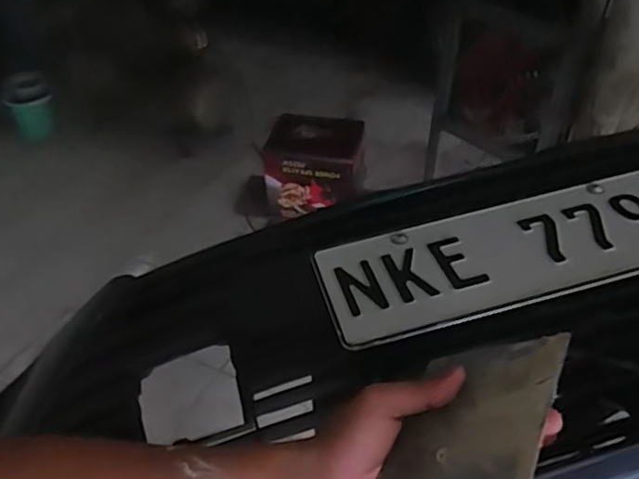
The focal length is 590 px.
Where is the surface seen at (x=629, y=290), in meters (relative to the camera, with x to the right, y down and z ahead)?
(0.260, 0.043, 0.491)

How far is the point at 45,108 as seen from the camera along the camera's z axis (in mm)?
2644

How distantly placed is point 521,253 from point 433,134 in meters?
1.709

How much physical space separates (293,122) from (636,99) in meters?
1.152

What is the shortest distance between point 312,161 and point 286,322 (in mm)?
1676

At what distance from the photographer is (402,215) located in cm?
61.4

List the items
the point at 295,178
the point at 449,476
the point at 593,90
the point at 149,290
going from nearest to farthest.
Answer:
the point at 449,476, the point at 149,290, the point at 593,90, the point at 295,178

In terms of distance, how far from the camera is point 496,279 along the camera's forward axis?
20.16 inches

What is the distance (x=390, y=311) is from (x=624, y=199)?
26.7 cm

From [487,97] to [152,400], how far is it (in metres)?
1.722

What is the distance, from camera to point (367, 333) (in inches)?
18.88

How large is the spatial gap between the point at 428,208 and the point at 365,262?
0.364 feet

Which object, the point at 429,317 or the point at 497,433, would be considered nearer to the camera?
the point at 497,433

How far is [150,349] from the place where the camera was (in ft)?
1.790

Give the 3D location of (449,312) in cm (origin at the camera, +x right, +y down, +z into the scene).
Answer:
(10.9, 6.1, 48.8)

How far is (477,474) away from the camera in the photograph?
0.320 meters

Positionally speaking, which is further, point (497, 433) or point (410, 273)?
point (410, 273)

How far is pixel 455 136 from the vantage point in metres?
2.159

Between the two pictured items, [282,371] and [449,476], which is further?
[282,371]

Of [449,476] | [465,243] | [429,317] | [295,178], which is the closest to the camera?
[449,476]

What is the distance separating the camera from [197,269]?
616 mm

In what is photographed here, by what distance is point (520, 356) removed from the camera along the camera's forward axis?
0.379 m

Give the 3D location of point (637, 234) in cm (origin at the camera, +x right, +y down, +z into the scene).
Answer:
(28.7, -0.4, 52.7)
